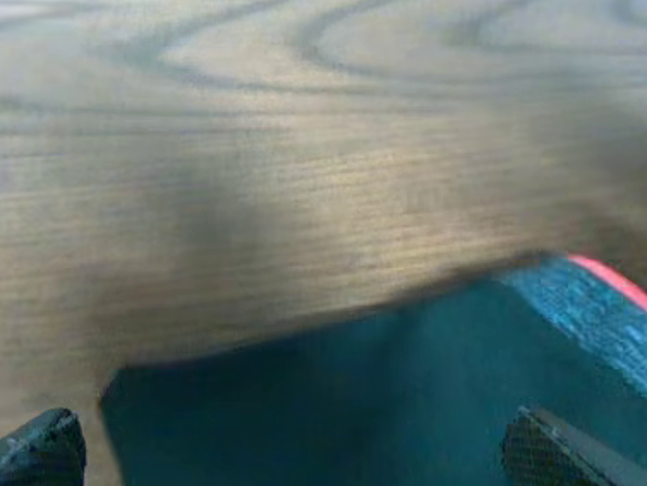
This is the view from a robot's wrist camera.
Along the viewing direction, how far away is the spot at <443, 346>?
It's 252 mm away.
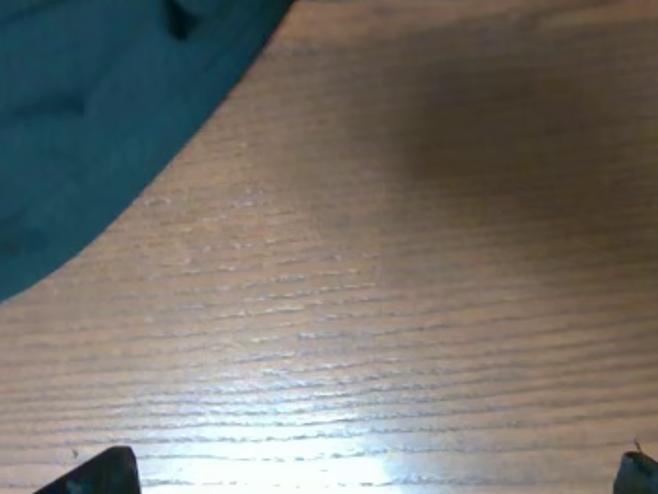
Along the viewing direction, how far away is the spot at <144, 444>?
It's 221 mm away.
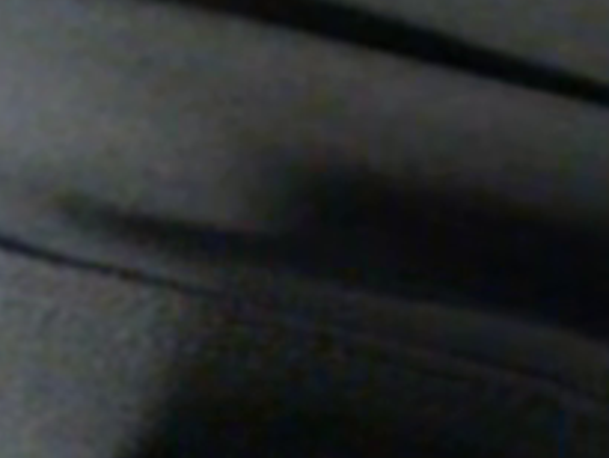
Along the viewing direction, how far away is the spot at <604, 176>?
It's 90 mm away.
